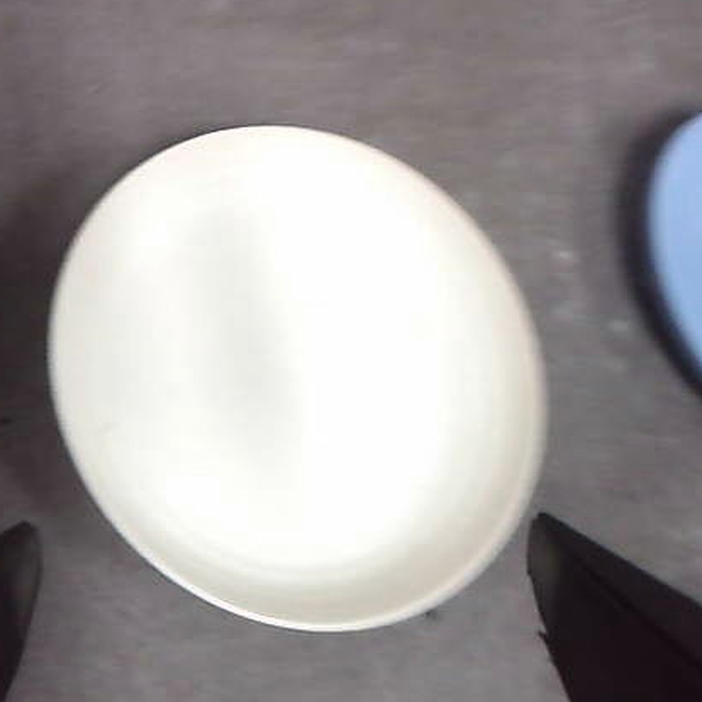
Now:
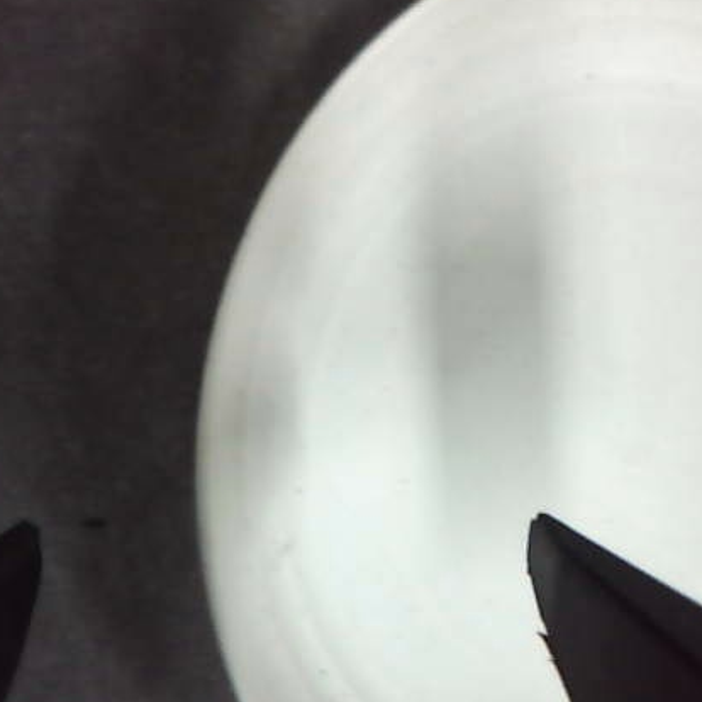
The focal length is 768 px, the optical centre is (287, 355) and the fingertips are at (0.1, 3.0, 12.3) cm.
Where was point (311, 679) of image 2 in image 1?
[128, 490]
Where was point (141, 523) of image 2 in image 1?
[29, 419]
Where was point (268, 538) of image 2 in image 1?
[97, 416]
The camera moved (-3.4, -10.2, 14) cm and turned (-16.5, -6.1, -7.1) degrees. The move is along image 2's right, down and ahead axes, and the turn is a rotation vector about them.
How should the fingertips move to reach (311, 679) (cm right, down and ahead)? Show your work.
Match in image 1: (128, 490)
Lens distortion: small
With the camera's turn undone = (128, 490) rotated by (16.5, 6.1, 7.1) degrees = (211, 252)
Parallax in y = 252 - 679 = -427 px
Pixels from centre = 252 - 355 = -103 px
Depth = (focal length * move down - pixels from centre * move ahead) / parallax = (768 * (-10.2) - (-103) * 14) / (-427) = (-7833.6 - (-1442)) / (-427) = -6391.6 / (-427) = 15.0 cm
Right of the camera = (x - centre x) * depth / focal length = (311 - 287) * 15.0 / 768 = 0.5 cm
Down from the camera = (y - centre y) * depth / focal length = (679 - 355) * 15.0 / 768 = 6.3 cm
Offset = (right, down, depth) - fingertips = (0.5, 6.3, 15.0) - (0.1, 3.0, 12.3) = (0.4, 3.3, 2.7) cm
Between the fingers? no
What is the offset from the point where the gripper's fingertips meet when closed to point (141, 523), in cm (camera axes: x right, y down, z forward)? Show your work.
Match in image 1: (29, 419)
Lens distortion: small
With the camera's turn undone = (29, 419) rotated by (16.5, 6.1, 7.1) degrees = (121, 170)
Parallax in y = 170 - 523 = -353 px
Pixels from centre = 170 - 355 = -185 px
Depth = (focal length * move down - pixels from centre * move ahead) / parallax = (768 * (-10.2) - (-185) * 14) / (-353) = (-7833.6 - (-2590)) / (-353) = -5243.6 / (-353) = 14.9 cm
Right of the camera = (x - centre x) * depth / focal length = (141 - 287) * 14.9 / 768 = -2.8 cm
Down from the camera = (y - centre y) * depth / focal length = (523 - 355) * 14.9 / 768 = 3.3 cm
Offset = (right, down, depth) - fingertips = (-2.8, 3.3, 14.9) - (0.1, 3.0, 12.3) = (-2.9, 0.3, 2.6) cm
Between the fingers? no
